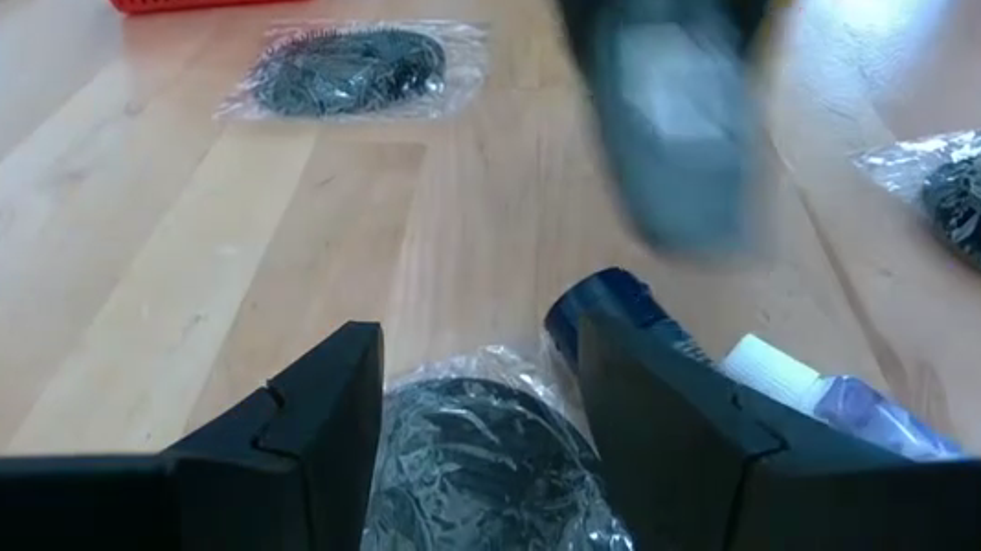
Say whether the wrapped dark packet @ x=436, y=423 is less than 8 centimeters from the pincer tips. yes
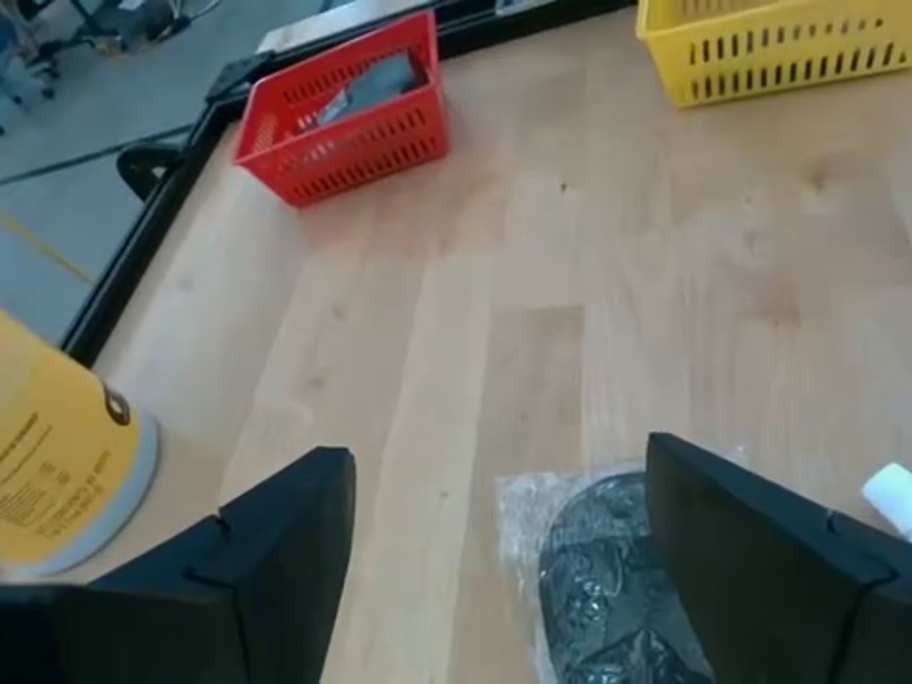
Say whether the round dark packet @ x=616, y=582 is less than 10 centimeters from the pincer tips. no
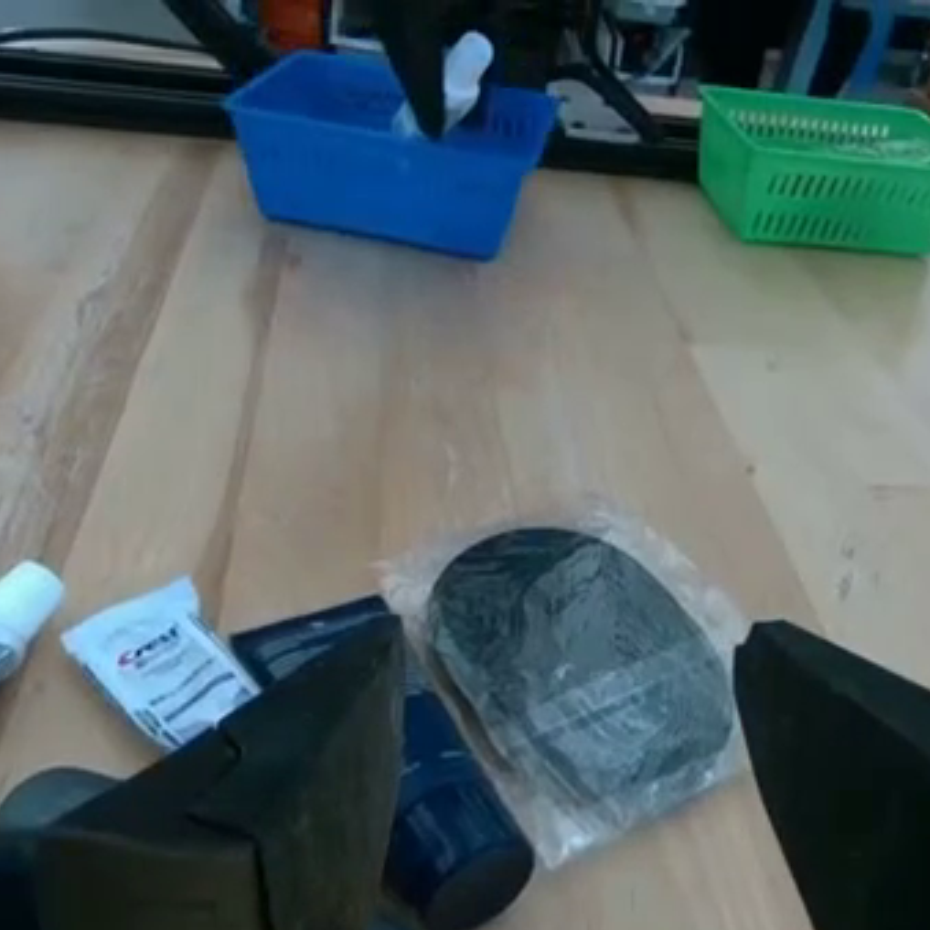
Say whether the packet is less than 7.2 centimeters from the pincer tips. no
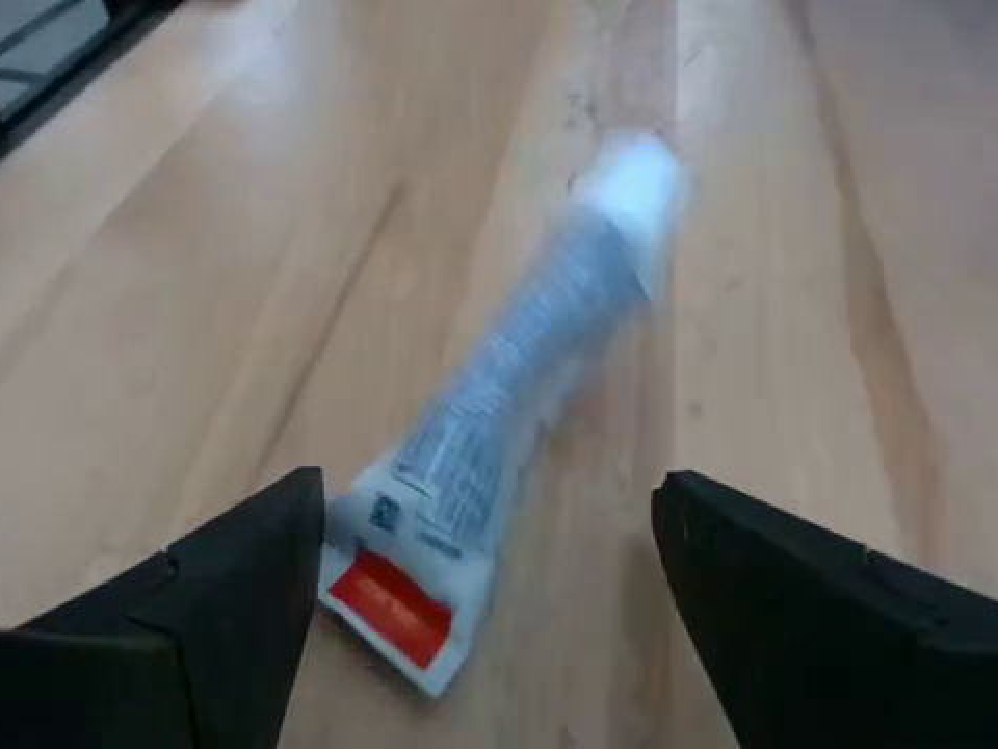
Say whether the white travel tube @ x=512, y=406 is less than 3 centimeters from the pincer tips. yes
